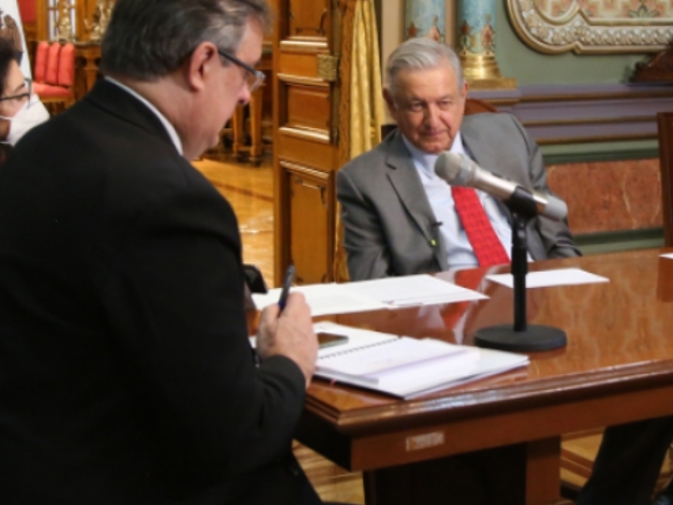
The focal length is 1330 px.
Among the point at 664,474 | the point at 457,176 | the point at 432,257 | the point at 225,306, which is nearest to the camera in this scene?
the point at 225,306

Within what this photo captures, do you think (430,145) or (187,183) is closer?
(187,183)

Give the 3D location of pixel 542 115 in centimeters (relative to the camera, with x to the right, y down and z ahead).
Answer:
(83, -56, 531)

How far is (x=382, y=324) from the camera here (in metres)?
2.29

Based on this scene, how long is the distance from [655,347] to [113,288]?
929mm

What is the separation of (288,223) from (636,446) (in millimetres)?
3109

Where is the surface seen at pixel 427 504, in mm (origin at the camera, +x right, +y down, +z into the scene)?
(165, 452, 2385)

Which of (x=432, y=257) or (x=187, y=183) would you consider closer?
(x=187, y=183)

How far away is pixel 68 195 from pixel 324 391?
0.47 metres

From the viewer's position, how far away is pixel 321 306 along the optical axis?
2.41m

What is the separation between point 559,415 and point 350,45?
3.20 m

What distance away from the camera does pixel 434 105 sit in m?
3.01

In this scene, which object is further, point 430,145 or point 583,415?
point 430,145

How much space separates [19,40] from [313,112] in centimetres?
140

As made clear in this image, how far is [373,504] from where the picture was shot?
2.60 meters

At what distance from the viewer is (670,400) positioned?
2.01 m

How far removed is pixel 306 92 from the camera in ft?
17.9

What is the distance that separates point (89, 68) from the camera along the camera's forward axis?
12.2 meters

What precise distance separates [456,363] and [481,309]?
49 centimetres

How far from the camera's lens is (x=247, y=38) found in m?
1.77

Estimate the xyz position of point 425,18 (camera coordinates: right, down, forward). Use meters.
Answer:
(0.33, -0.89, 4.98)

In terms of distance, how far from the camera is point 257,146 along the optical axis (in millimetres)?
11493

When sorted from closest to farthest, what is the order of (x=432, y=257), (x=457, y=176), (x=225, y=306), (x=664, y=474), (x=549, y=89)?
1. (x=225, y=306)
2. (x=457, y=176)
3. (x=432, y=257)
4. (x=664, y=474)
5. (x=549, y=89)
